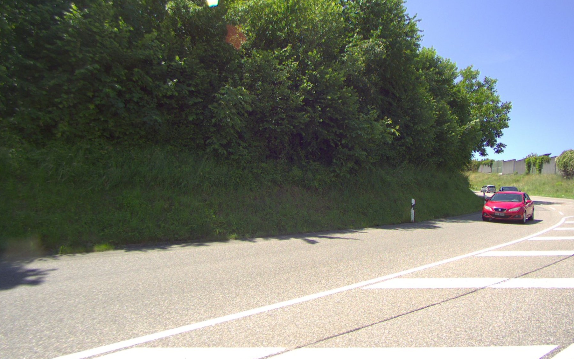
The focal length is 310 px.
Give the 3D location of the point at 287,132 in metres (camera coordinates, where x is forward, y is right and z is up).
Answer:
(13.31, 0.04, 1.91)

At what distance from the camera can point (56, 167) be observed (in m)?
8.35

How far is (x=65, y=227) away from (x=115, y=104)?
3928 millimetres

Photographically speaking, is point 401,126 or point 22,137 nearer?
point 22,137

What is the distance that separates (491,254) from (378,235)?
115 inches

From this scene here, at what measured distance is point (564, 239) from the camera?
9000 millimetres

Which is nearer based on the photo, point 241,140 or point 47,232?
point 47,232

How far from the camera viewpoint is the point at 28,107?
8.70 metres

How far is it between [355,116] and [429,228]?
5978 mm

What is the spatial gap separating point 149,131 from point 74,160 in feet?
9.74

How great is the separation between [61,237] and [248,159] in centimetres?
679

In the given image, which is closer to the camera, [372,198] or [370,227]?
[370,227]

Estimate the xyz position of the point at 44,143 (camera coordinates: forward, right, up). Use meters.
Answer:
(8.88, -6.86, 0.98)

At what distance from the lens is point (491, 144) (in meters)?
37.2

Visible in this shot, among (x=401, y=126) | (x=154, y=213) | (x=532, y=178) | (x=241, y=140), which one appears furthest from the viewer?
(x=532, y=178)

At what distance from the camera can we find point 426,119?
797 inches

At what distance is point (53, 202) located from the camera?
764 cm

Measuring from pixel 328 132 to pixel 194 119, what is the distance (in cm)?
590

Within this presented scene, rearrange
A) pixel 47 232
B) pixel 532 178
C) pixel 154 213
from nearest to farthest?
pixel 47 232, pixel 154 213, pixel 532 178

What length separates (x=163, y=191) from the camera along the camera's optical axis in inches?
366

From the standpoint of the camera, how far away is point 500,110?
1373 inches

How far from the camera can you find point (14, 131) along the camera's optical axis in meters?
8.73

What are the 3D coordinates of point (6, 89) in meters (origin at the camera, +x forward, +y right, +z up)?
(8.97, -7.99, 2.45)
